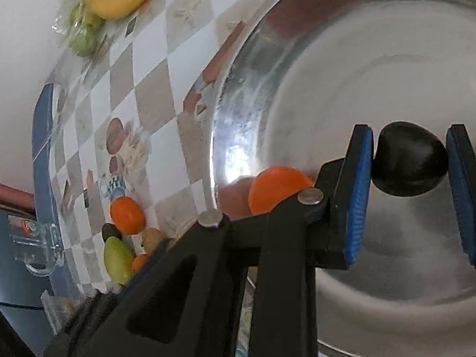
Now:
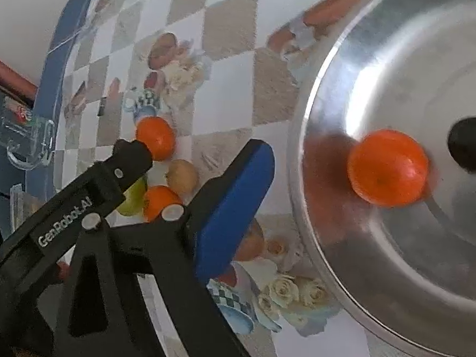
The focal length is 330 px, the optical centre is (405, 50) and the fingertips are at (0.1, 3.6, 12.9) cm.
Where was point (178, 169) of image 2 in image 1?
[148, 237]
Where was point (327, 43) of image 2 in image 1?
[214, 99]
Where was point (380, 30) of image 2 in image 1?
[254, 73]
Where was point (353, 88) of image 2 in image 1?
[245, 134]
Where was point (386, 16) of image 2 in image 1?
[254, 60]
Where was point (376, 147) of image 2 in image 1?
[266, 185]
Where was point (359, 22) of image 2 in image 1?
[229, 74]
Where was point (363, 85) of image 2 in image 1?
[253, 129]
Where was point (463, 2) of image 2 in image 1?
[324, 23]
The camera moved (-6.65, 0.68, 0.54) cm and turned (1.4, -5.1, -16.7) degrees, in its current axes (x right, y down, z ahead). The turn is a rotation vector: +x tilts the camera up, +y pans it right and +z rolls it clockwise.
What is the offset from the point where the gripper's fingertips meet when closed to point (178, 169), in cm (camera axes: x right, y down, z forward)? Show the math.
In image 1: (148, 237)
Lens distortion: too large to triangulate
Depth by eye ~ 18.8 cm
Right of the camera ~ -16.7 cm
Down from the camera ~ 8.7 cm
Offset = (right, down, depth) - fingertips = (-16.7, 8.7, 18.8) - (0.1, 3.6, 12.9) = (-16.8, 5.1, 5.9) cm
Is that point where the fingertips would close? no
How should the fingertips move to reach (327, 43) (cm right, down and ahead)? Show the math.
In image 1: (214, 99)
Lens distortion: too large to triangulate
Depth by eye ~ 18.7 cm
Right of the camera ~ -4.6 cm
Down from the camera ~ -0.4 cm
Offset = (right, down, depth) - fingertips = (-4.6, -0.4, 18.7) - (0.1, 3.6, 12.9) = (-4.7, -4.0, 5.8) cm
Is that point where the fingertips would close? no
